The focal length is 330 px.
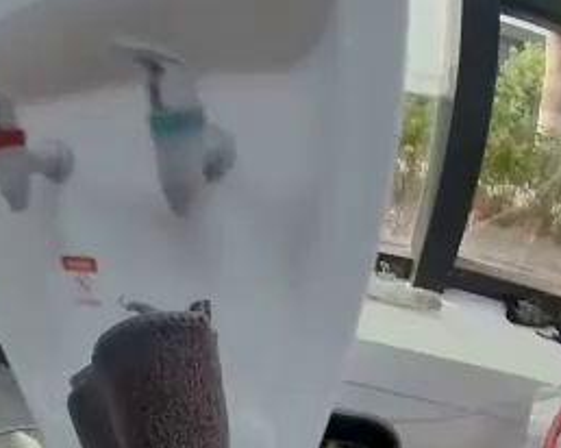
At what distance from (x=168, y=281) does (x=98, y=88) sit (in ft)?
0.409

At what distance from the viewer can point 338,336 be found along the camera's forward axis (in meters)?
0.191

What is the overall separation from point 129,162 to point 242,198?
0.236 feet

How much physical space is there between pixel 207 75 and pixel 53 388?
0.304 meters

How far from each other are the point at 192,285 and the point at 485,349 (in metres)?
0.583

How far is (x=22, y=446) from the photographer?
0.499 m

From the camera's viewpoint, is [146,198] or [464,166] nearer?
[146,198]

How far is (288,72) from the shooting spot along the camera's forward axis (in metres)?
0.159

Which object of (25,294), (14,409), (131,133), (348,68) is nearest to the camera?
(348,68)

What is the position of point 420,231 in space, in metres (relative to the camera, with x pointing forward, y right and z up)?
(0.760, 0.310, -0.006)

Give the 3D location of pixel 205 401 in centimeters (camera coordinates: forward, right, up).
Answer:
(7.9, -1.9, -4.8)

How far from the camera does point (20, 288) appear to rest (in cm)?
21.5

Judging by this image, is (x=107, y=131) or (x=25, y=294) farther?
(x=25, y=294)

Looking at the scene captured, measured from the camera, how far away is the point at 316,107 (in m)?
0.163

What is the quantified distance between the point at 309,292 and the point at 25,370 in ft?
0.931

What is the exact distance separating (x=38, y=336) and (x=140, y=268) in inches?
5.39

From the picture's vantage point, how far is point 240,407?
21.5 centimetres

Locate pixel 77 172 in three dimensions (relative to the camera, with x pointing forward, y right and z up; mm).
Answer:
(192, -126, 40)

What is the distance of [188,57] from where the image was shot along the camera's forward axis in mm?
158

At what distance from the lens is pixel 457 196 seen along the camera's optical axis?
2.272 ft

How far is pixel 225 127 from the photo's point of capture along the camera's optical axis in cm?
16.6

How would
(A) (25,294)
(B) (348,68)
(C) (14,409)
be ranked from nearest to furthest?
(B) (348,68)
(A) (25,294)
(C) (14,409)
